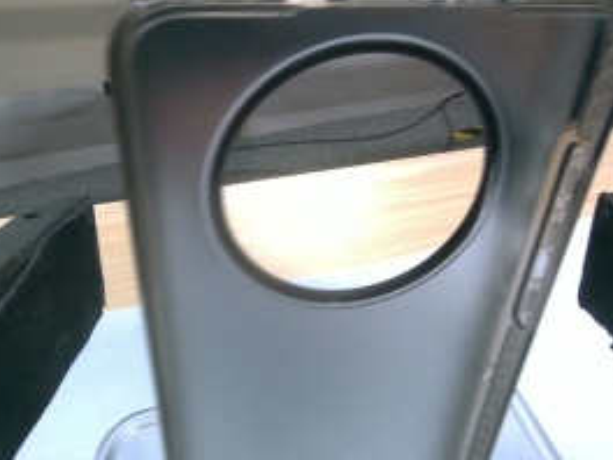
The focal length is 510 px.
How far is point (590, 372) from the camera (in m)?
0.21
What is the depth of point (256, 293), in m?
0.09
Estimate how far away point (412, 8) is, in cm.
6.6
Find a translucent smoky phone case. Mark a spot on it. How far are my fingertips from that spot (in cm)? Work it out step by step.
Where the fingertips would meet: pixel (331, 214), depth ≈ 11.4 cm
Translucent smoky phone case: pixel (365, 372), depth ≈ 10.6 cm
Forward = object depth - fingertip depth = 10.6 - 11.4 = -0.8 cm
Right of the fingertips ≈ 0.7 cm
Down from the fingertips ≈ 3.3 cm
Distance = √(forward² + right² + down²) = √((-0.8)² + 0.7² + 3.3²) = 3.5 cm
